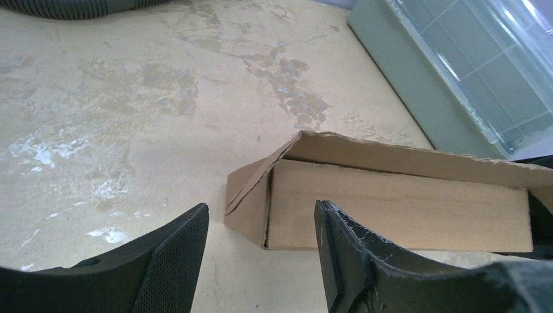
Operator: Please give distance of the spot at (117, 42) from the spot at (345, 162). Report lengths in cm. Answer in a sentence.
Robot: Between the spot at (117, 42) and the spot at (345, 162), the distance is 36.2 cm.
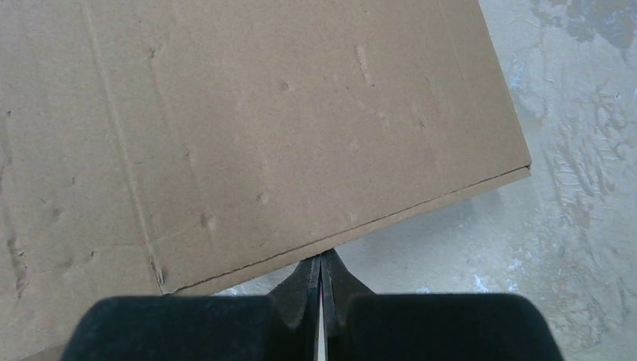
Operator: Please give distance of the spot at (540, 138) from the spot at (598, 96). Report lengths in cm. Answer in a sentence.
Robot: Between the spot at (540, 138) and the spot at (598, 96), the distance is 5.1 cm.
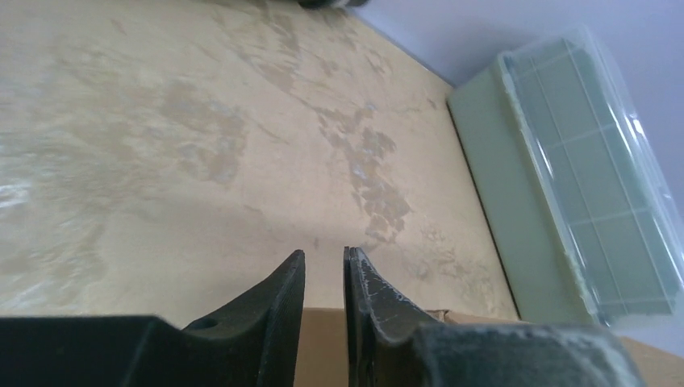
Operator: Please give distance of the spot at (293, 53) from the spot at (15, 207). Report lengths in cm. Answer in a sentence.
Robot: Between the spot at (293, 53) and the spot at (15, 207), the distance is 28.0 cm.
